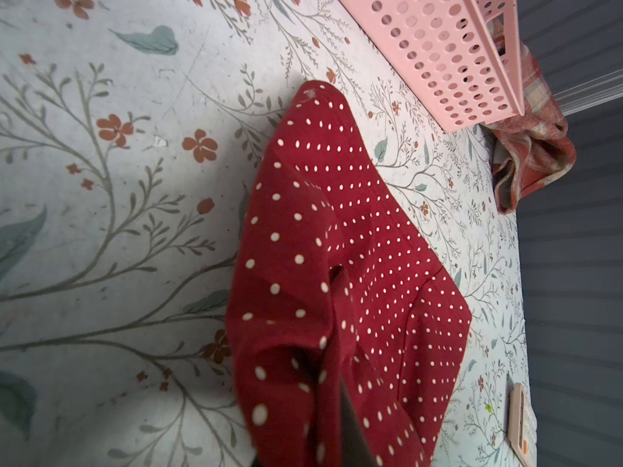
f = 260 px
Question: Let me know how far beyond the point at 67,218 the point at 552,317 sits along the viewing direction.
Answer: 43.9 cm

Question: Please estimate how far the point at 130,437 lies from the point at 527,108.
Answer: 62.8 cm

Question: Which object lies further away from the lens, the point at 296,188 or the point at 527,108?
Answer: The point at 527,108

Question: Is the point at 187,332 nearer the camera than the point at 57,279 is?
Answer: Nope

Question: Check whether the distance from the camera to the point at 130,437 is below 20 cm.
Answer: Yep

